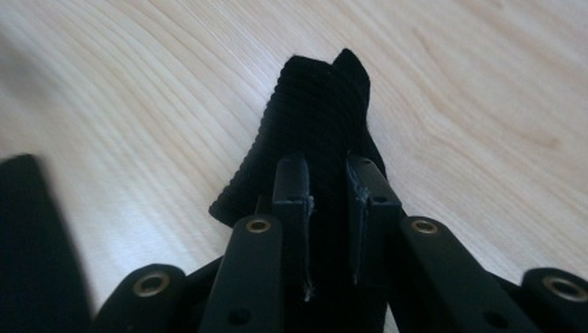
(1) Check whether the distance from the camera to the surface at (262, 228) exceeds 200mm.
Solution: no
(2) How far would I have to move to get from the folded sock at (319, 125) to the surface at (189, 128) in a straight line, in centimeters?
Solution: It comes to 8.0cm.
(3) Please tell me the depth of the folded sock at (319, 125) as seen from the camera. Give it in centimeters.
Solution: Its depth is about 9.9cm.
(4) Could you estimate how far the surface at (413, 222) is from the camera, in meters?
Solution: Depth: 0.071m.
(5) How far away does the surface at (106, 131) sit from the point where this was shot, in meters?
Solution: About 0.148m from the camera.
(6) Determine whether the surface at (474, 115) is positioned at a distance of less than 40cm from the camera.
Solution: yes
